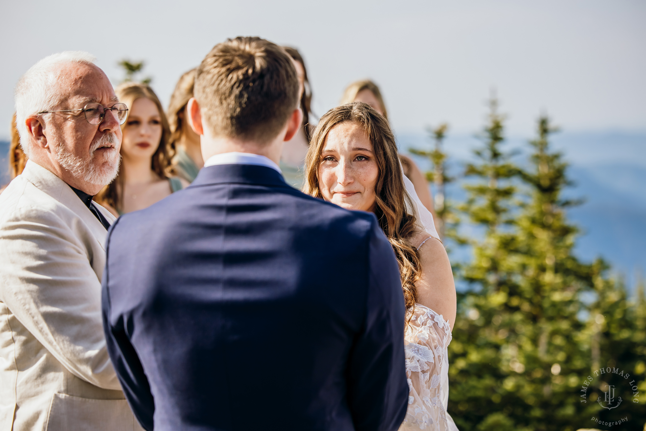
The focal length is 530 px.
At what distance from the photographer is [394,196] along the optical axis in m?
2.70

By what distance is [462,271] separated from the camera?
2845cm

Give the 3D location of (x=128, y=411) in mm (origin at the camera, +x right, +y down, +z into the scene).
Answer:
(-735, 742, 2000)

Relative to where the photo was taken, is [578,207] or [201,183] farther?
[578,207]

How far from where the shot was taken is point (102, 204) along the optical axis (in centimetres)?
404

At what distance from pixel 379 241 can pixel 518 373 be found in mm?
25154

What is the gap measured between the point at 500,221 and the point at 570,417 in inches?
455

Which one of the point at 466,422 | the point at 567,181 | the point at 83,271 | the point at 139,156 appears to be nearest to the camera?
the point at 83,271

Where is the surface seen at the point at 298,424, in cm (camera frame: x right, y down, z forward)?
(-6, 53, 134)

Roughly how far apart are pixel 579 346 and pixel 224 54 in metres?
26.0

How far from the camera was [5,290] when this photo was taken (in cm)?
186

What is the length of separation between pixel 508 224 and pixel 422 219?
29.3 m

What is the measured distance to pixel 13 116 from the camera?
3.48 metres

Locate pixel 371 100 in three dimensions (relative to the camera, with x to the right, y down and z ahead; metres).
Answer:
(0.42, -0.99, 4.57)

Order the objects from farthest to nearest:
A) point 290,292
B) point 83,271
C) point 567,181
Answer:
point 567,181
point 83,271
point 290,292

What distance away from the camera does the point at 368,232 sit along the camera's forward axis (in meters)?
1.32

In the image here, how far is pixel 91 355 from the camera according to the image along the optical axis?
1798 millimetres

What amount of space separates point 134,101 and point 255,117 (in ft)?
10.5

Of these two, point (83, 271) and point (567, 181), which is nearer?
point (83, 271)

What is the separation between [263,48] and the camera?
4.50 ft

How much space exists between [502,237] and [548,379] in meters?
8.16

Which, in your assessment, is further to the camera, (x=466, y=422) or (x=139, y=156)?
(x=466, y=422)

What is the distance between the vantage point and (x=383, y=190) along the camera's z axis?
2.72 metres
